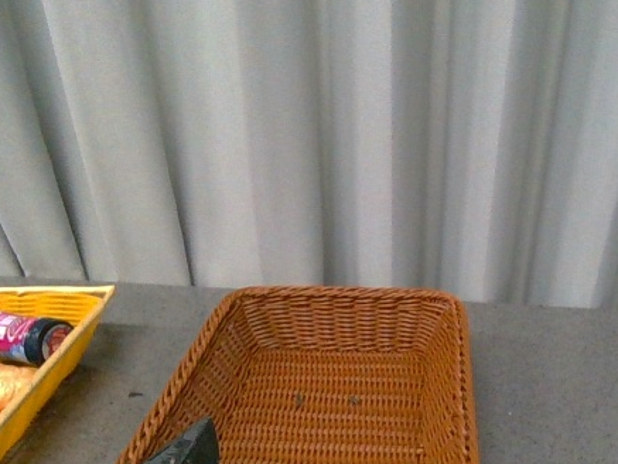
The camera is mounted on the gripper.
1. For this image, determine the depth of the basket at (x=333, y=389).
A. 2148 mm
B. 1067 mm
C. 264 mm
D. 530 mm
D
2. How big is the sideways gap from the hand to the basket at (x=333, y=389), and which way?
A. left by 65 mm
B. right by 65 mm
A
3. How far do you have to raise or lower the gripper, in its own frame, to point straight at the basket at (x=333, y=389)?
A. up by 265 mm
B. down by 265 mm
B
